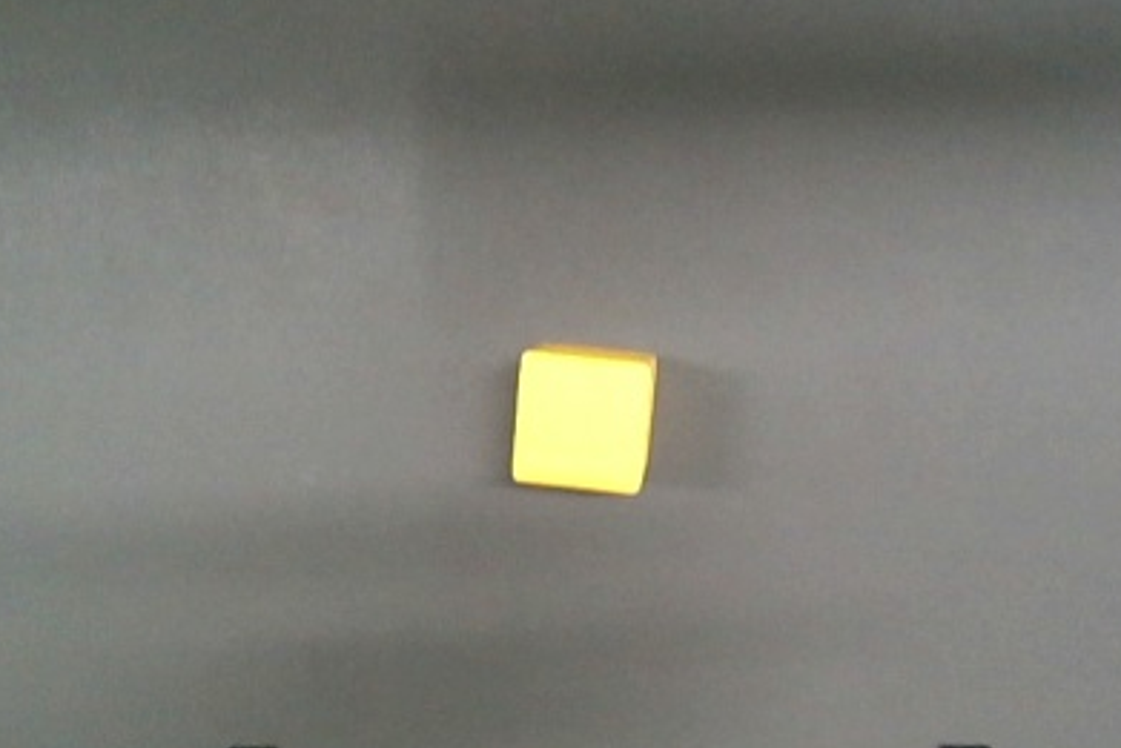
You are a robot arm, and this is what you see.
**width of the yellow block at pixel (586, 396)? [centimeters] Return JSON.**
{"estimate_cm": 5.0}

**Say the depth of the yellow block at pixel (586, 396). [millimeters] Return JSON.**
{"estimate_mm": 422}

